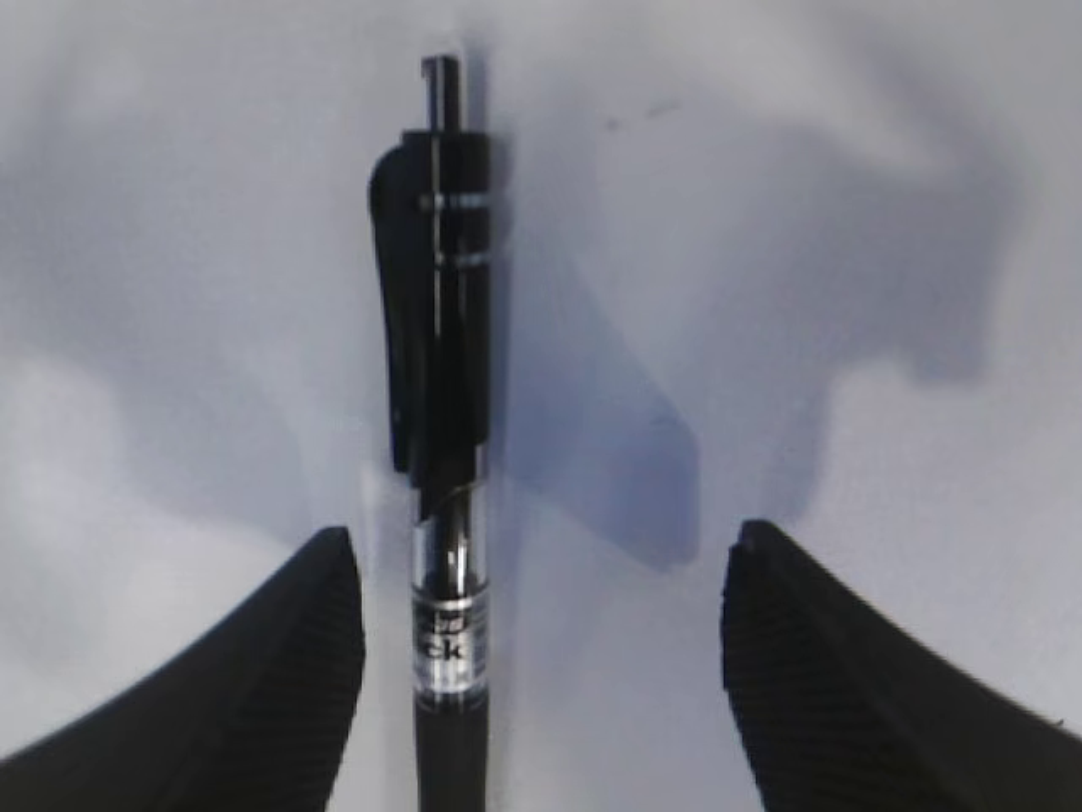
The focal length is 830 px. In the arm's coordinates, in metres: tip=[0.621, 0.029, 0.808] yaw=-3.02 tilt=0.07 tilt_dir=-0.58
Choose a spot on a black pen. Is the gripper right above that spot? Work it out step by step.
Black pen: at (430, 185)
Where the gripper would land: (538, 518)
Offset right in the picture ~ -0.014 m
Offset up in the picture ~ 0.052 m
Picture right, in the arm's axes = (cos(yaw), sin(yaw)) = (cos(-3.02), sin(-3.02)) = (-0.993, -0.121)
Picture up, in the arm's axes = (-sin(yaw), cos(yaw)) = (0.121, -0.993)
Move = offset right * picture right + offset up * picture up = -0.014 * (-0.993, -0.121) + 0.052 * (0.121, -0.993) = (0.020, -0.050) m
Goal = tip + move = (0.621, 0.029) + (0.020, -0.050) = (0.641, -0.021) m
Distance to move = sqrt(0.020**2 + (-0.050)**2) = 0.054 m
Lined up (within 0.02 m)? 0.054 >= 0.02, so no
